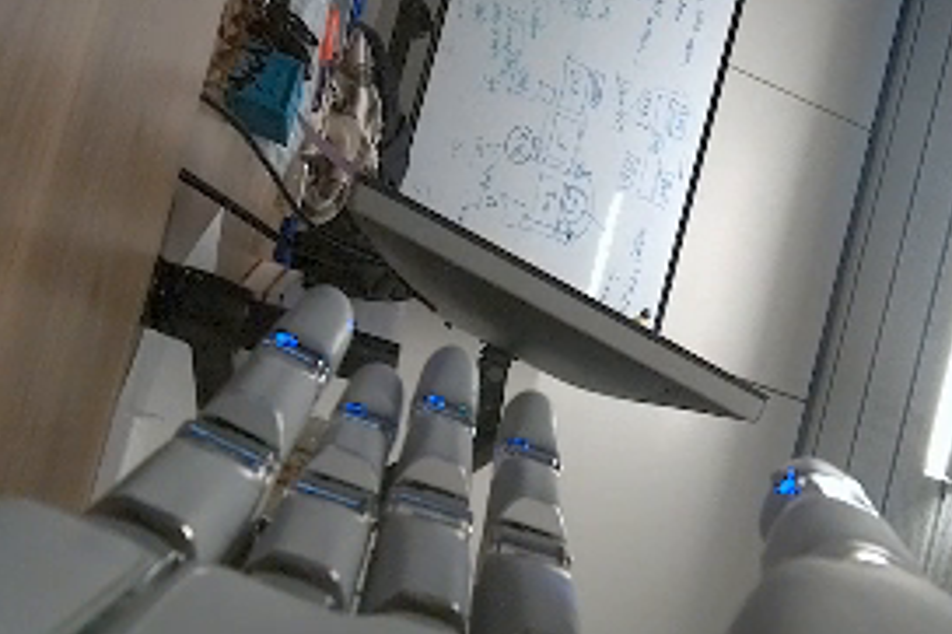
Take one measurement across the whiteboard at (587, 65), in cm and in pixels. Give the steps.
True size ~ 75.2 cm
Opposite edges: (443, 28), (711, 97)
Size in the image = sqrt((711 - 443)**2 + (97 - 28)**2) = 277 px
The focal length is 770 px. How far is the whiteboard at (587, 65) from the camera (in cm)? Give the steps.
Distance from the camera = focal length * true size / size in the image = 770 * 75.2 / 277 = 209.0 cm
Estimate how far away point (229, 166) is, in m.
0.710
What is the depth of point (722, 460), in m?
2.525
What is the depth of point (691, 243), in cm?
247.6
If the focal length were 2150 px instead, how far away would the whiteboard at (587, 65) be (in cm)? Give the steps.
Distance from the camera = focal length * true size / size in the image = 2150 * 75.2 / 277 = 583.7 cm
